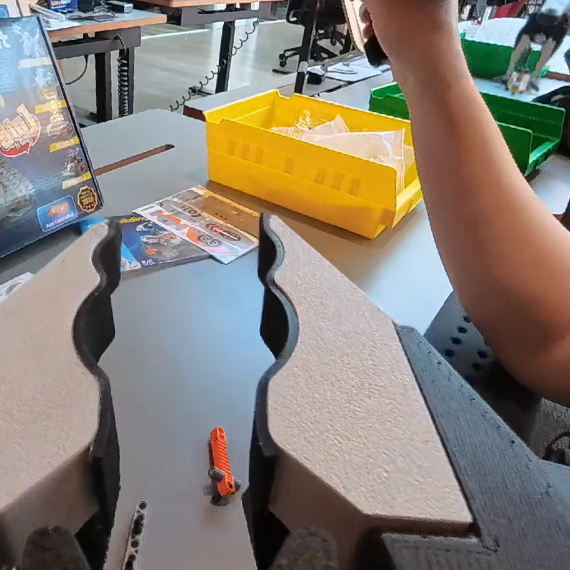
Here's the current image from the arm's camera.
Operator: Point 499,496 or point 135,444, which one's closer?
A: point 499,496 B: point 135,444
Robot: A: point 499,496
Operator: Point 104,464 or point 564,14, which one's closer?
A: point 104,464 B: point 564,14
Robot: A: point 104,464
Operator: Point 215,381 or point 44,69, which one's closer?
A: point 215,381 B: point 44,69
Robot: A: point 215,381
Operator: How far does the camera sit from point 213,505?
A: 98.8 centimetres B: 57.1 centimetres C: 19.1 centimetres D: 33.0 centimetres
Robot: D: 33.0 centimetres
Operator: Give an estimate of the distance between point 135,444 and point 499,496.
A: 16.9 centimetres B: 32.4 centimetres
Robot: B: 32.4 centimetres
